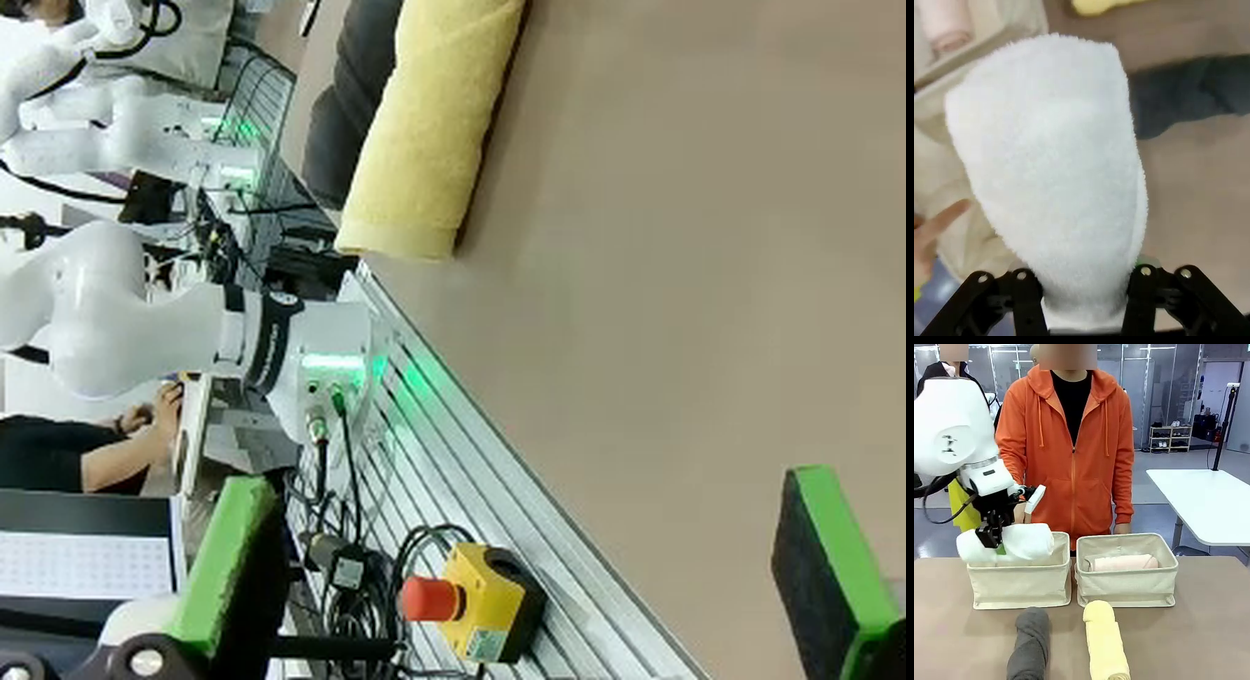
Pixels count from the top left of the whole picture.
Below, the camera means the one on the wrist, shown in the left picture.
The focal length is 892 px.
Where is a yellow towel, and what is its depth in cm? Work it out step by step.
Position in the image: (430, 94)
Opposite edges: (386, 92), (490, 121)
Span in pixels = √((490 - 386)² + (121 - 92)²) = 108 px
Real span ≈ 7.1 cm
Depth = focal length × real span / span in pixels = 892 × 7.1 / 108 = 58.6 cm
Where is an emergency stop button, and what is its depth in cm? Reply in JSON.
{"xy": [445, 600], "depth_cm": 66.7}
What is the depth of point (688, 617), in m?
0.342
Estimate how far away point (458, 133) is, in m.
0.569
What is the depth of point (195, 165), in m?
2.095
